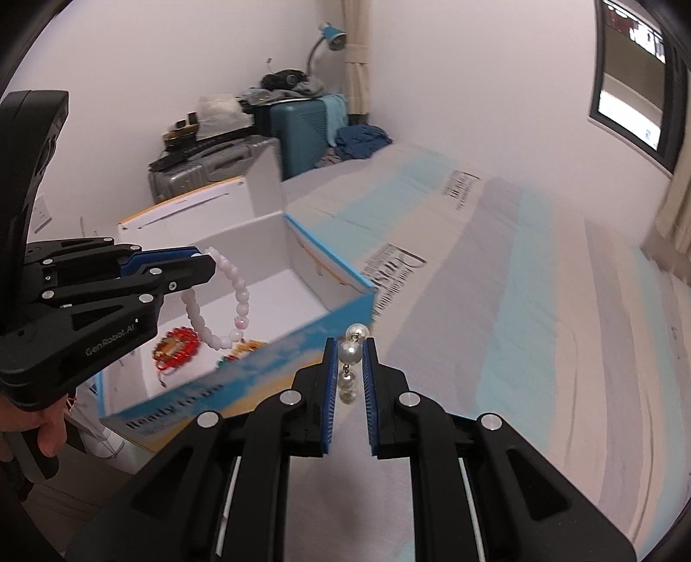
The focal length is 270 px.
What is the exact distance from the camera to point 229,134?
729 millimetres

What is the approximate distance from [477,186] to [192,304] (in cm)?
95.1

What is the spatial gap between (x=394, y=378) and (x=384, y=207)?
67.7cm

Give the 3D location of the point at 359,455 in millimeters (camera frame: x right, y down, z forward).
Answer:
(8, 200, 258)

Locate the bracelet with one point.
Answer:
(216, 298)

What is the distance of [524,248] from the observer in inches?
24.29

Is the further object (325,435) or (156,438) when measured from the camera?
(156,438)

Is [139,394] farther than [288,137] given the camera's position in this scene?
No

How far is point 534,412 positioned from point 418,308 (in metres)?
0.267

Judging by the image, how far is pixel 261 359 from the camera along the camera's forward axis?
238 mm

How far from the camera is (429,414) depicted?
6.7cm

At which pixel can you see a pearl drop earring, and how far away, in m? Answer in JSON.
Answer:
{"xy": [350, 357], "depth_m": 0.120}

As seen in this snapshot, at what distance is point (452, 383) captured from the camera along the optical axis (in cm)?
33.5

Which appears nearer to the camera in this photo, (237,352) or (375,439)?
(375,439)

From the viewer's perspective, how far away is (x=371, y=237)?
0.608 m

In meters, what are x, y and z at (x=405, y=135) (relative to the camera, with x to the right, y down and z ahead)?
(0.234, -0.658, 1.053)

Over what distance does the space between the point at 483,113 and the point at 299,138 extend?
2.400ft

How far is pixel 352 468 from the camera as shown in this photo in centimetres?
24.7

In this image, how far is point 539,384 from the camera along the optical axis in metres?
0.326

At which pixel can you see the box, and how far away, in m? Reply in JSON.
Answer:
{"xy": [277, 242], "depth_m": 0.448}
